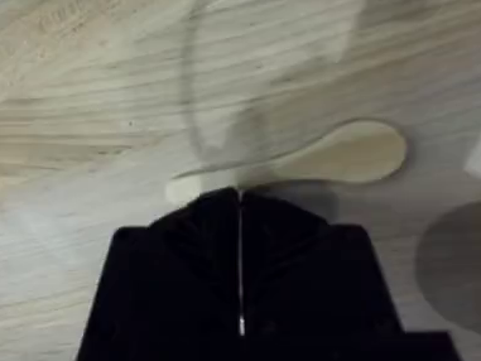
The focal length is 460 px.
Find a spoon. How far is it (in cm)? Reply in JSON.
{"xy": [350, 155], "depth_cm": 19.0}
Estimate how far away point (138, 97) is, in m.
0.219
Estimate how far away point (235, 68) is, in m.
0.198
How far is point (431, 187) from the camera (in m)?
0.182
